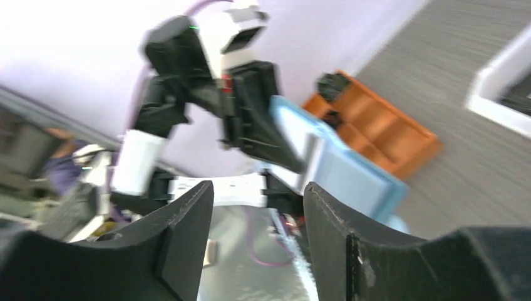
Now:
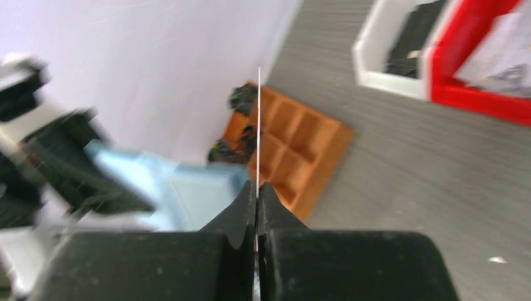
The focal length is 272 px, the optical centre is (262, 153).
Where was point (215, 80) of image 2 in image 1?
[306, 60]
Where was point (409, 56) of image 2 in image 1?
[529, 96]
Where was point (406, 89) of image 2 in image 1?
[519, 125]
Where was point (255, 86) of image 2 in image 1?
[347, 77]
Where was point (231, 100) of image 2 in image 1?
[319, 83]
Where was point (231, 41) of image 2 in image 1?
[334, 29]
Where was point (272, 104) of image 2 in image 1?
[359, 99]
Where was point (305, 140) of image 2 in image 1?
[385, 142]
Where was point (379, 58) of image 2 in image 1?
[497, 89]
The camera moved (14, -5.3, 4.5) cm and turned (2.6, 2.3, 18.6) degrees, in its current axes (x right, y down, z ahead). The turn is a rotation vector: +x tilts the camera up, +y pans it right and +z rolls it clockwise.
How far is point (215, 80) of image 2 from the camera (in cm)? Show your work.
Same point in image 1: (306, 60)
Lens distortion: small
Without the rotation = (306, 60) rotated by (-2.6, -2.3, -18.6) degrees = (265, 66)
Shift in x = 265 - 215 = 50 px
Pixels from centre = 265 - 262 = 3 px
Depth = (focal length * move right - pixels from centre * move ahead) / shift = (272 * 14 - 3 * 4.5) / 50 = (3808 - 13.5) / 50 = 3794.5 / 50 = 75.9 cm
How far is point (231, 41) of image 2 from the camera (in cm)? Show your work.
Same point in image 1: (334, 29)
Lens distortion: small
Without the rotation = (334, 29) rotated by (-2.6, -2.3, -18.6) degrees = (281, 30)
Shift in x = 281 - 231 = 50 px
Pixels from centre = 281 - 262 = 19 px
Depth = (focal length * move right - pixels from centre * move ahead) / shift = (272 * 14 - 19 * 4.5) / 50 = (3808 - 85.5) / 50 = 3722.5 / 50 = 74.5 cm
